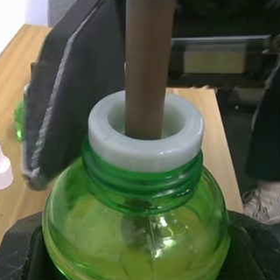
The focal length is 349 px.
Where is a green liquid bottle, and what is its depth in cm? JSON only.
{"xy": [135, 245], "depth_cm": 6.8}
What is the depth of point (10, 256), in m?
0.070
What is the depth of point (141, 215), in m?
0.066
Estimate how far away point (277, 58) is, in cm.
9.9
